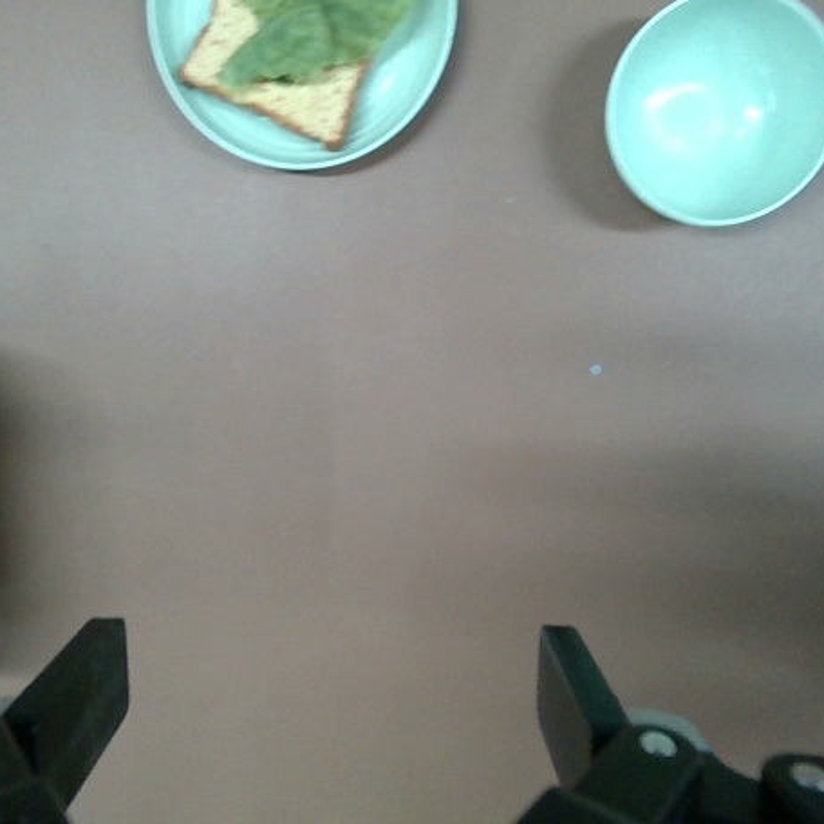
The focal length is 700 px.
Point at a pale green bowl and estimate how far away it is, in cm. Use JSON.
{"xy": [723, 103], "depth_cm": 45.0}
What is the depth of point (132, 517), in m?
0.542
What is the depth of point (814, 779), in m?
0.096
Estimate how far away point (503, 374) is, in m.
0.502
